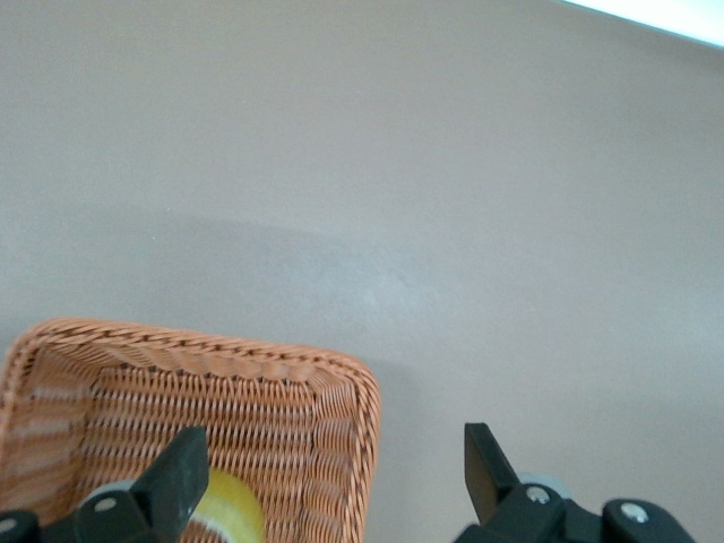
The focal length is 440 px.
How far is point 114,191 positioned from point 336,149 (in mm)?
185

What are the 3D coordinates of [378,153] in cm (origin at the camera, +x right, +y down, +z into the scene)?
(1.2, -10.8, 39.4)

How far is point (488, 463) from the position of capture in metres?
0.121

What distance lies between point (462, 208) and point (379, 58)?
0.522 feet

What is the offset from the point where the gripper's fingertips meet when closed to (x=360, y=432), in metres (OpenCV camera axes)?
(0.008, 0.052, 0.143)

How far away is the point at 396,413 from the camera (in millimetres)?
372

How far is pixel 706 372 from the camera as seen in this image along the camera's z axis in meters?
0.433

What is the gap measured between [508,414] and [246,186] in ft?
1.000

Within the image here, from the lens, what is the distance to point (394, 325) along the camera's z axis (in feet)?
1.246

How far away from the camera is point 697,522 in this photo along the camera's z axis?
0.414 m

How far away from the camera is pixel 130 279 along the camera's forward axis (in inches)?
13.54

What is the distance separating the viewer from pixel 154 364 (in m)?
0.335

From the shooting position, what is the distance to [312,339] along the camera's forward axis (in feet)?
1.200

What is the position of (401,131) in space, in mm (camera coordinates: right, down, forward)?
(33, -129, 400)

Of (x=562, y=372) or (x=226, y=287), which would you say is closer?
(x=226, y=287)

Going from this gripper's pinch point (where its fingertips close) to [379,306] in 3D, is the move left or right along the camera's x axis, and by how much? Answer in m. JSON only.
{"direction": "right", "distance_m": 0.024}

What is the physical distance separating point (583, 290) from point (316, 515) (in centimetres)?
31.1

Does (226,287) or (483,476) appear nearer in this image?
(483,476)

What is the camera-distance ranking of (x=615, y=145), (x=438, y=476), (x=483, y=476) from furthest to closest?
1. (x=615, y=145)
2. (x=438, y=476)
3. (x=483, y=476)

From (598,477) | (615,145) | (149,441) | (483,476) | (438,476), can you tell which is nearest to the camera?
(483,476)

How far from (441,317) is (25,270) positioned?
33.5cm

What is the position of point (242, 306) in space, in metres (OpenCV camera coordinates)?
(-0.100, 0.027, 0.358)

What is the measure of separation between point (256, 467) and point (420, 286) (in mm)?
201

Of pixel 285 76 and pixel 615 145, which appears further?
pixel 615 145

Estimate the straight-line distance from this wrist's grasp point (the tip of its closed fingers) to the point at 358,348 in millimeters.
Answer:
208

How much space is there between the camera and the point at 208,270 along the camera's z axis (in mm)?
356

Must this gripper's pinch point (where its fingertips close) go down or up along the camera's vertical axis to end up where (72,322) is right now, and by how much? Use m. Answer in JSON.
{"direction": "up", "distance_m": 0.027}
